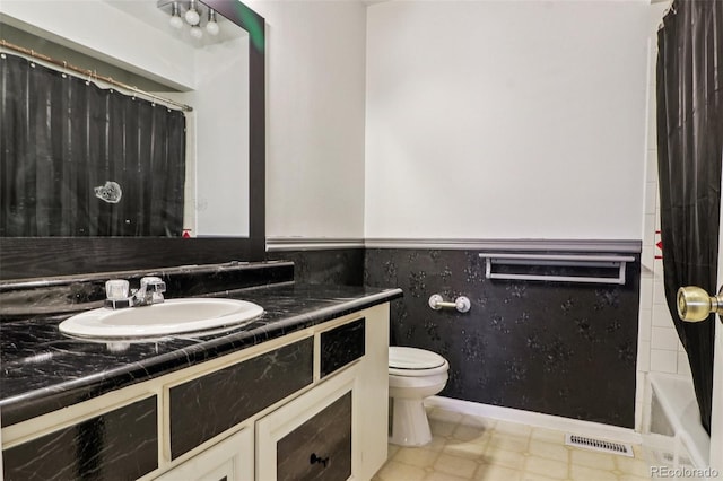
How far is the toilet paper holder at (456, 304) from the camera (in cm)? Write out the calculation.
Edge pixels: (427, 300), (471, 305)
True size ≈ 24.2 cm
Size in pixels = √((471 − 427)² + (305 − 300)²) = 44 px
Focal length ≈ 420 px
Distance from the camera = focal length × true size ÷ size in pixels = 420 × 24.2 ÷ 44 = 231.0 cm
